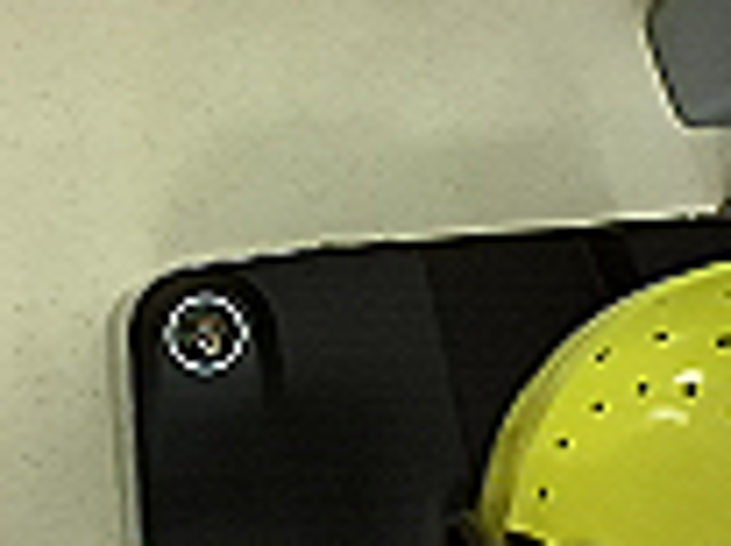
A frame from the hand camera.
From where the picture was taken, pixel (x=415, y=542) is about 44.2 centimetres away.
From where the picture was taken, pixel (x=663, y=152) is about 85.7 centimetres away.
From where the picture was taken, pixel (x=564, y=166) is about 89.3 centimetres away.
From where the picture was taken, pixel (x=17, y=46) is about 77.7 centimetres away.
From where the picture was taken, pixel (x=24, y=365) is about 71.0 centimetres away.
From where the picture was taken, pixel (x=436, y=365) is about 48.8 centimetres away.
